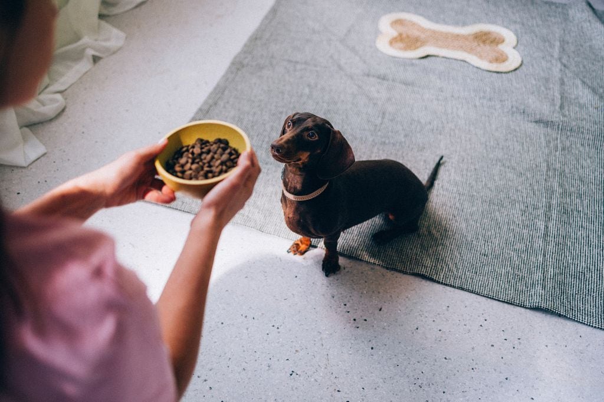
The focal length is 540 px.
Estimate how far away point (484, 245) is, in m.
1.187
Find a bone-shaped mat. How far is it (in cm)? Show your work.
Position in the image: (448, 42)
Edges: (380, 30), (519, 55)
Size in pixels = √((519 - 380)² + (55 - 30)²) = 141 px
Physical size ≈ 43.8 cm
Depth = focal length × physical size / size in pixels = 540 × 43.8 / 141 = 167.7 cm
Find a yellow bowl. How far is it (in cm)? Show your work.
Position in the image: (190, 138)
Edges: (164, 181), (233, 125)
Size in pixels = √((233 - 164)² + (181 - 125)²) = 89 px
Physical size ≈ 15.0 cm
Depth = focal length × physical size / size in pixels = 540 × 15.0 / 89 = 91.0 cm
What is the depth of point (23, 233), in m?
0.483
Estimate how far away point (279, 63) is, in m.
1.609
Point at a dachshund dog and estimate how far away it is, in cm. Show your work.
Position in the image: (341, 187)
Edges: (271, 152), (418, 226)
Size in pixels = √((418 - 271)² + (226 - 152)²) = 165 px
Physical size ≈ 30.4 cm
Depth = focal length × physical size / size in pixels = 540 × 30.4 / 165 = 99.5 cm
